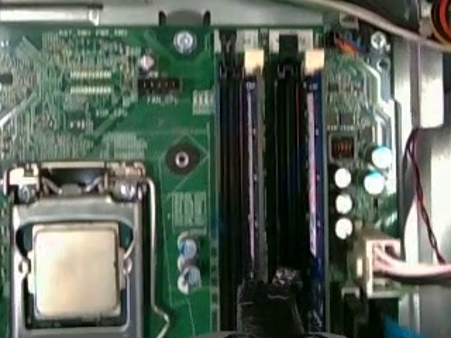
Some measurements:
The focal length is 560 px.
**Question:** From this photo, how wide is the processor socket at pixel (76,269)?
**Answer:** 1.2 inches

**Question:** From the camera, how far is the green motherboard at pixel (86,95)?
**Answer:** 8.0 inches

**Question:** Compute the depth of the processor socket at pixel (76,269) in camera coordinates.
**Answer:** 7.7 inches

